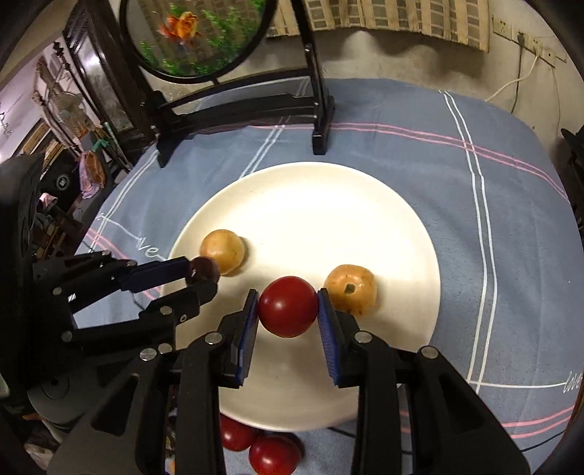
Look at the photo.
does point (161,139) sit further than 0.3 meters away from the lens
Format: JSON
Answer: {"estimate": true}
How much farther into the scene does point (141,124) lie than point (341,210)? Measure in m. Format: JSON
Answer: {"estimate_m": 0.876}
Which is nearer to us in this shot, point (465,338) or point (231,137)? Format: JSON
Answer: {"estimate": "point (465,338)"}
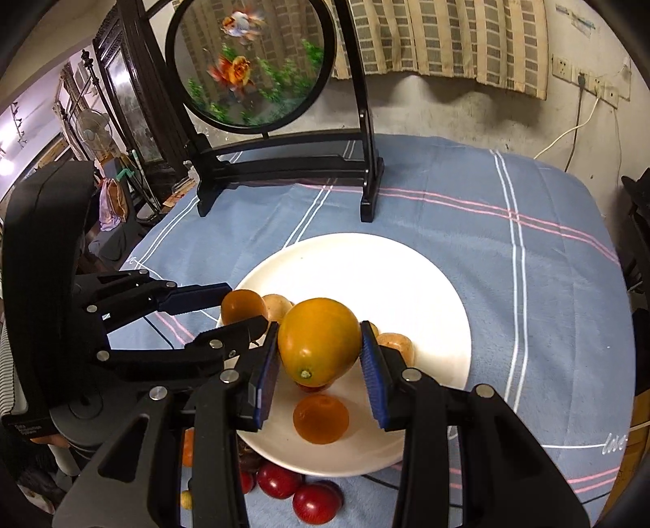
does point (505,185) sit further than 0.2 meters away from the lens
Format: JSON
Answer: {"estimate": true}
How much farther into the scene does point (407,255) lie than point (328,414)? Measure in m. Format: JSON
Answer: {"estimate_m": 0.094}
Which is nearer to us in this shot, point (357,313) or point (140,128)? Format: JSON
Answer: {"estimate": "point (357,313)"}
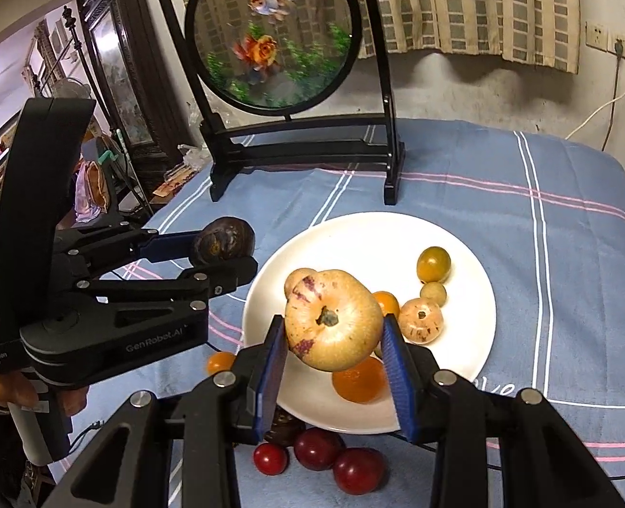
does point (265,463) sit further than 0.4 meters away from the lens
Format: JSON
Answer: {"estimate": false}
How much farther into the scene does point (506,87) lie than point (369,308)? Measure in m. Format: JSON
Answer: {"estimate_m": 0.598}
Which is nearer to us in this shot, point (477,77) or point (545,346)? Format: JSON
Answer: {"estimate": "point (545,346)"}
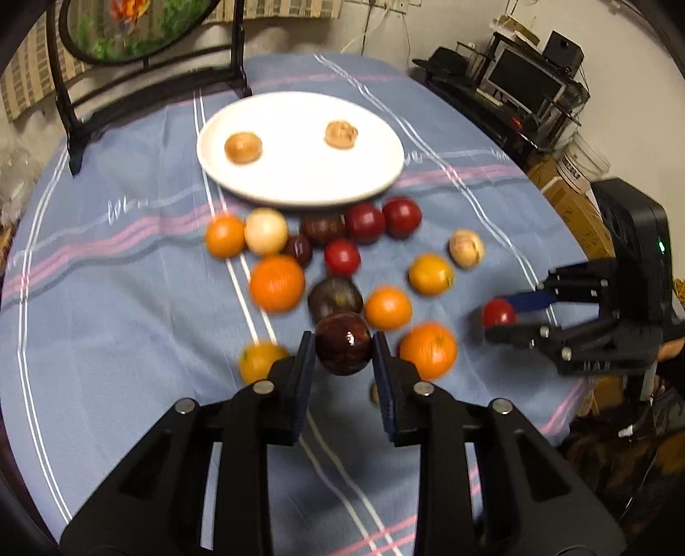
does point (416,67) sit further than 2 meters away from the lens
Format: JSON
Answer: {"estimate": false}
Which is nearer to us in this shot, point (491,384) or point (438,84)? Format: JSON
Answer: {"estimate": "point (491,384)"}
